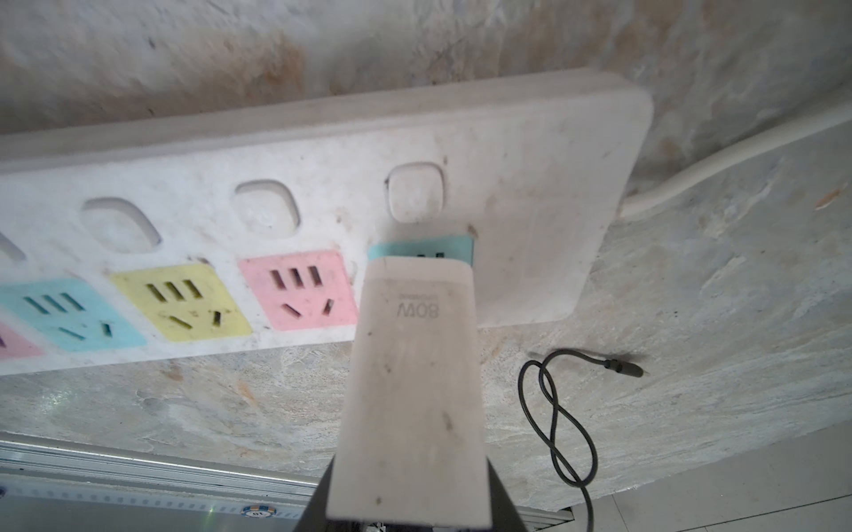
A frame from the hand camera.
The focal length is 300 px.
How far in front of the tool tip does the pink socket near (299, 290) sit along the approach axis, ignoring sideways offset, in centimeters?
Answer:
3.8 cm
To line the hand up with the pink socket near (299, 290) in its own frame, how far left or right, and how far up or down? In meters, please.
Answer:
left: 0.044 m and up: 0.034 m
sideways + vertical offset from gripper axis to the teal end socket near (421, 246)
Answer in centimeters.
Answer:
right: 0.2 cm and up: 5.2 cm
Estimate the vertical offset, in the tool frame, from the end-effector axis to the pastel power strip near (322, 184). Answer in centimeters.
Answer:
up: 7.3 cm
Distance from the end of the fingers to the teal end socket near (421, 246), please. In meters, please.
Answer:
0.062 m
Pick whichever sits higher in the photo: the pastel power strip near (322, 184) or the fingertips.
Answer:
the pastel power strip near (322, 184)
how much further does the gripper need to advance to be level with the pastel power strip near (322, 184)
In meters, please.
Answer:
0.026 m
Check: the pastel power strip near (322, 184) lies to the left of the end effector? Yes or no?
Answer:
yes
